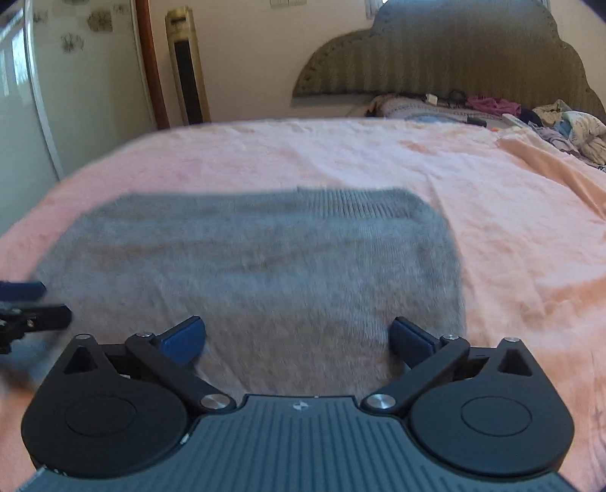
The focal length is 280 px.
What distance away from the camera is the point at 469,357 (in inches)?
2.98

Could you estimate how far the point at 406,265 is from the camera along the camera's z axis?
185 millimetres

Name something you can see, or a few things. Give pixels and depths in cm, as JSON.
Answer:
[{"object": "headboard", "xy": [447, 57], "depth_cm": 95.4}]

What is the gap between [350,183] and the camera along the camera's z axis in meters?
0.320

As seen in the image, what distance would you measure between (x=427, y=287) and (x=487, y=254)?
80 millimetres

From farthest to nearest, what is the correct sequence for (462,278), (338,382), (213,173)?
1. (213,173)
2. (462,278)
3. (338,382)

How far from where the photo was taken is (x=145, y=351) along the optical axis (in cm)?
7.5

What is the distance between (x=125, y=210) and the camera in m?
0.309

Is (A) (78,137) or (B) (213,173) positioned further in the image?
(A) (78,137)

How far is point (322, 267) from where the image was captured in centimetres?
20.1

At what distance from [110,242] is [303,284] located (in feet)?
0.699

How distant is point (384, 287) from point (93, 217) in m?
0.352

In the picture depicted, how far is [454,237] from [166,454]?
24.3cm

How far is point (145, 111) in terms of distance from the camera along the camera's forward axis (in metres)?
1.227

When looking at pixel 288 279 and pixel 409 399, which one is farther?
pixel 288 279

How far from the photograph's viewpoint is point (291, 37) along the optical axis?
3.381ft

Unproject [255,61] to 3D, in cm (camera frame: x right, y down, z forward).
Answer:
(-20.6, -91.3, 111.2)

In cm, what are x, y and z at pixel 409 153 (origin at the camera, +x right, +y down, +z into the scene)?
(17.0, -15.3, 39.2)
